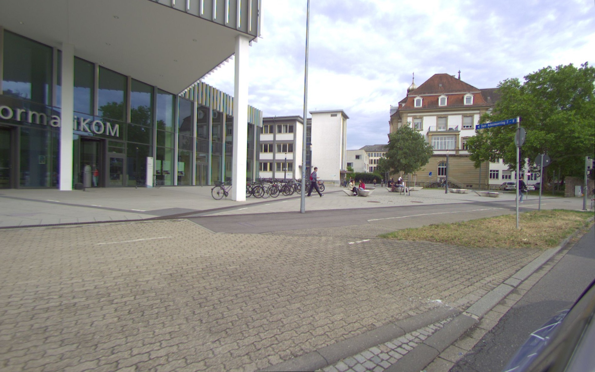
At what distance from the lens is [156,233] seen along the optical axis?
6.81 m

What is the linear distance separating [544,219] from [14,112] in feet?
81.5

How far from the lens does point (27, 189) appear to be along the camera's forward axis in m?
16.5

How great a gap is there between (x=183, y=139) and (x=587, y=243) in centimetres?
2743

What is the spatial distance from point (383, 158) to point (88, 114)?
2180cm

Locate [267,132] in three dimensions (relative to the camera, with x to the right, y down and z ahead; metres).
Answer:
(-4.54, -8.38, 54.04)

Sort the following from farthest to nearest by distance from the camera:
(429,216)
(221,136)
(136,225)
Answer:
(221,136) > (429,216) > (136,225)

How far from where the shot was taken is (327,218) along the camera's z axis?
10.4 m

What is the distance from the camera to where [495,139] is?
40585mm

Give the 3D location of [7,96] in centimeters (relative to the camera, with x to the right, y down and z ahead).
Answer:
(-1476, -426, 1589)

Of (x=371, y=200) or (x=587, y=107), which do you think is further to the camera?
(x=587, y=107)

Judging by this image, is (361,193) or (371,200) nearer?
(371,200)

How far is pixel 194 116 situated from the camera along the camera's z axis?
29355 millimetres

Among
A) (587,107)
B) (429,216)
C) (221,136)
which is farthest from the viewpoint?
(587,107)

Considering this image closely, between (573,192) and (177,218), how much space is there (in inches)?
1752

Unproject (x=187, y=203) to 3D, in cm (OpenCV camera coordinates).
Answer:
(-463, 87, 1340)

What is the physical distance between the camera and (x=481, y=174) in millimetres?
52626

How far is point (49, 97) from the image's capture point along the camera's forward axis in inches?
697

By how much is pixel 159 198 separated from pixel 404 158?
58.5 feet

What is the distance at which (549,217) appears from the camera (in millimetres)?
12424

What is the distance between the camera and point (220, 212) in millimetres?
10626

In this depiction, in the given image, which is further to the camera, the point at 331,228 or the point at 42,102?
the point at 42,102

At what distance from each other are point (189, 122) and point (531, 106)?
39.2 m
